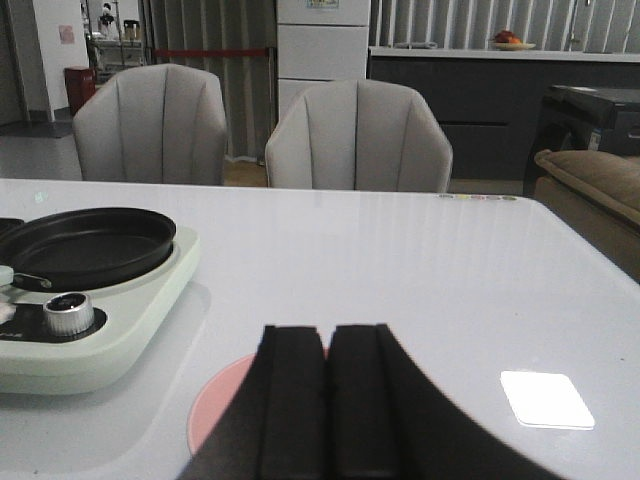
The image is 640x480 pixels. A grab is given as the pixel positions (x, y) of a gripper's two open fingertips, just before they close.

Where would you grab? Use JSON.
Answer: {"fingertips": [[29, 329], [108, 312]]}

